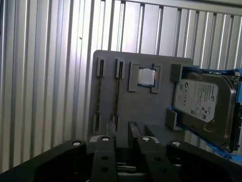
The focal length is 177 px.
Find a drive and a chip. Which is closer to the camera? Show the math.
Drive: pixel (205, 104), depth ≈ 27.0 cm
Chip: pixel (146, 77), depth ≈ 35.1 cm
Compare the depths: 27.0 < 35.1
Closer: drive
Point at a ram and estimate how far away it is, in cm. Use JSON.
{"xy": [117, 97], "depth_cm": 35.3}
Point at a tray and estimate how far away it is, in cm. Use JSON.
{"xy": [145, 108], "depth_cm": 36.5}
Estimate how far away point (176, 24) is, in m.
0.366
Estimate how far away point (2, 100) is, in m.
0.342
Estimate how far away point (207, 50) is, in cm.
37.5
